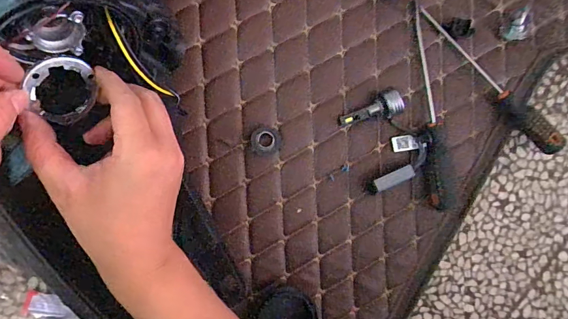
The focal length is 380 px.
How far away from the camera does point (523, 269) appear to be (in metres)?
0.535

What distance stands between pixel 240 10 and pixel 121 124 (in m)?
0.244

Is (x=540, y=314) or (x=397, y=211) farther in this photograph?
(x=540, y=314)

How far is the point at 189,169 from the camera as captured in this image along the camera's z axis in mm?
440

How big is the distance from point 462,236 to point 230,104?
1.135 feet

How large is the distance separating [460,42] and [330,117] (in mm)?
188

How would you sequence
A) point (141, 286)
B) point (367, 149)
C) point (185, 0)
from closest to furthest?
point (141, 286), point (185, 0), point (367, 149)

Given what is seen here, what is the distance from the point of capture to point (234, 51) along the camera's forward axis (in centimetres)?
43.5

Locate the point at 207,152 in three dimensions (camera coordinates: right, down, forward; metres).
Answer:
(-0.090, -0.008, 0.440)

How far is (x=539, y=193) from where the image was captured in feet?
1.709

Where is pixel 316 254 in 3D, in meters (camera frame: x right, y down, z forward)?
(0.039, 0.117, 0.470)

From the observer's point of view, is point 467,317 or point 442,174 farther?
point 467,317

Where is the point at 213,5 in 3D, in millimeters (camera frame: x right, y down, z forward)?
(-81, -176, 428)

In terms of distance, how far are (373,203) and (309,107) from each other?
14.1cm

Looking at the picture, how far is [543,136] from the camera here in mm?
476

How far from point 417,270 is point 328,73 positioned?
27.2cm

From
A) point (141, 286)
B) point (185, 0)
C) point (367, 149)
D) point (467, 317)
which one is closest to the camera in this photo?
point (141, 286)

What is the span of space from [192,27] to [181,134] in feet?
0.399

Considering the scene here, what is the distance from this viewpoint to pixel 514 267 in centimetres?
53.2

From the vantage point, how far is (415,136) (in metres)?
0.466

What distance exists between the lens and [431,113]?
18.18 inches

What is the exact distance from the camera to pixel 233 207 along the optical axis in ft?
1.470

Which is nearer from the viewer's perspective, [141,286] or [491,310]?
[141,286]
